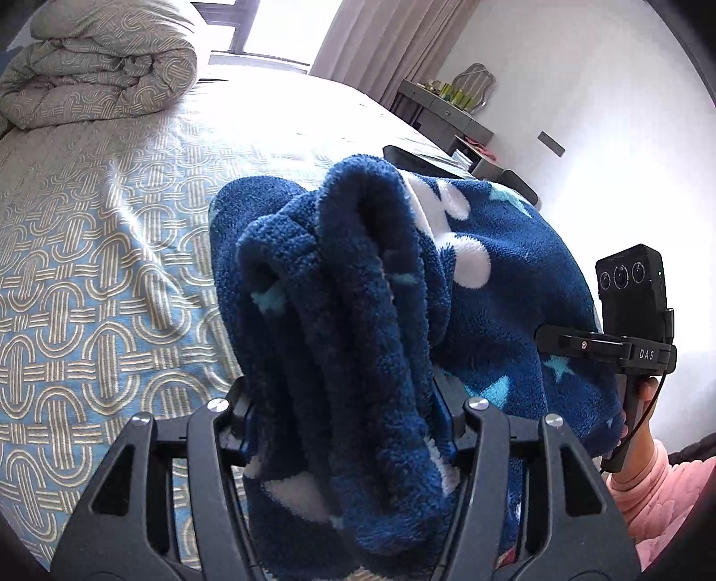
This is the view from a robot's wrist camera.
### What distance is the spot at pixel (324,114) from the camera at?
~69.3 cm

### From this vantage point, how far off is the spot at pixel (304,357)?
~7.8 cm

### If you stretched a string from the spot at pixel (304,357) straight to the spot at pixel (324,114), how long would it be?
~80.1 cm

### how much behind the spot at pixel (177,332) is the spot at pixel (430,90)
~198.5 cm

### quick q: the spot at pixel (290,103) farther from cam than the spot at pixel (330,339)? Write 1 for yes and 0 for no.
1

